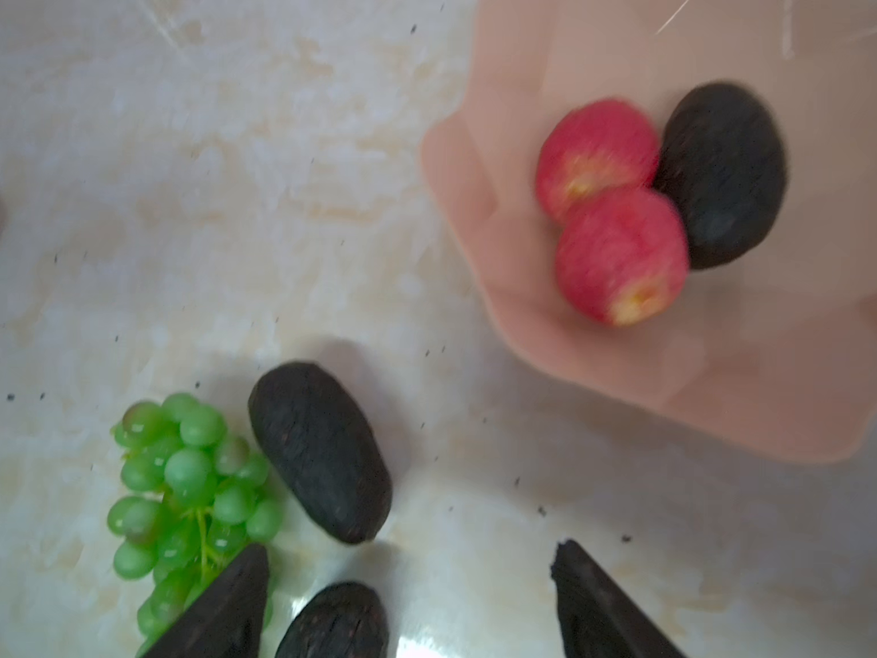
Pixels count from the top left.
In the picture, is the red fruit located at 622,251 further left or further right than the fruit bowl located at 797,335?
Answer: left
Estimate from the photo: is the avocado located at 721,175 more than 10 in from the gripper's fingertips in a straight line?
Answer: no
In this photo, which way must the avocado travel vertically to reach the fruit bowl located at 797,335: up or down?
Answer: down
For the gripper to avoid the red fruit located at 622,251, is the correct image-space direction down or up?
Answer: down
